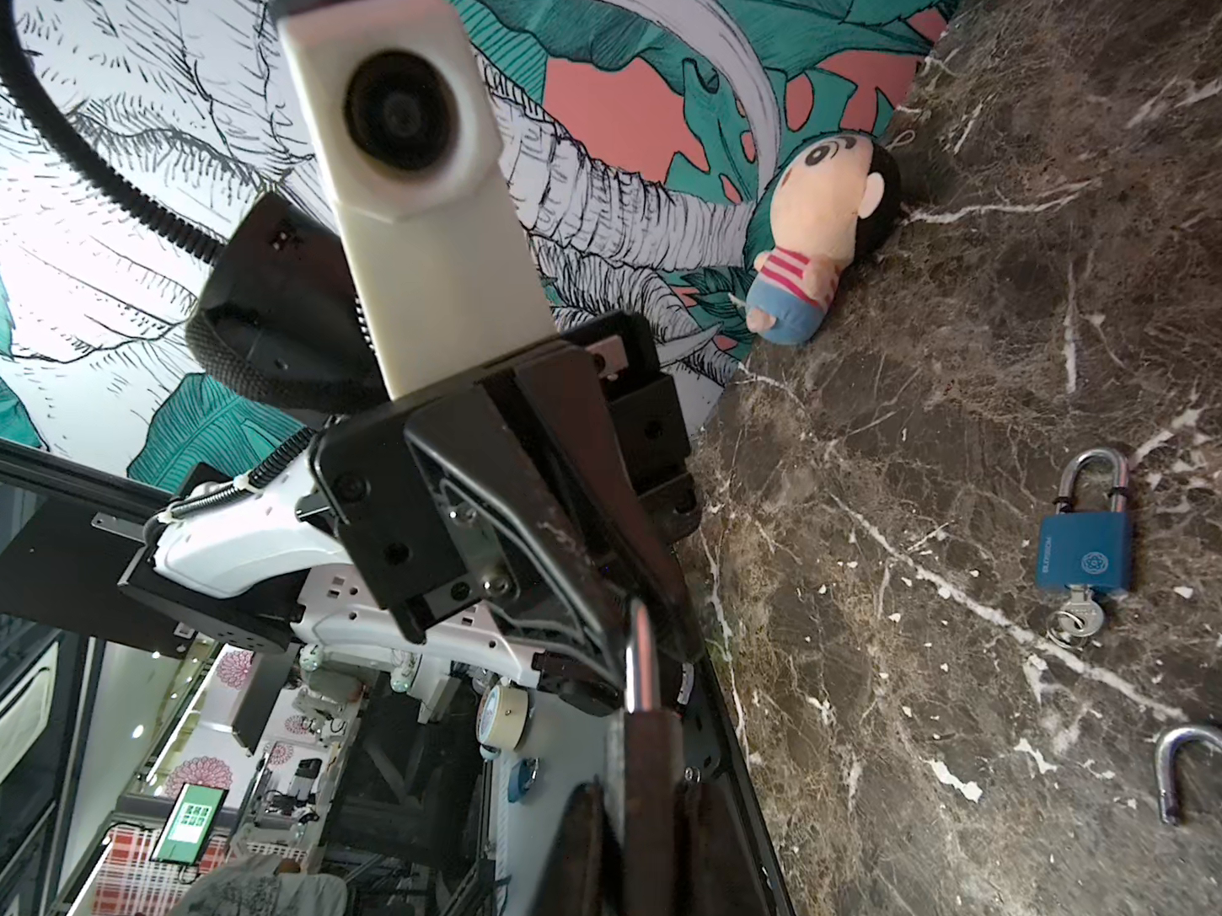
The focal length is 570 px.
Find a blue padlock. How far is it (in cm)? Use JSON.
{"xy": [1085, 541], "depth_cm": 27.3}
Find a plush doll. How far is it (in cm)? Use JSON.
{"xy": [838, 197], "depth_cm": 47.5}
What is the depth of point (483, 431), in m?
0.127
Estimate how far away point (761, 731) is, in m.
0.437
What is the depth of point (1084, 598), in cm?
27.1
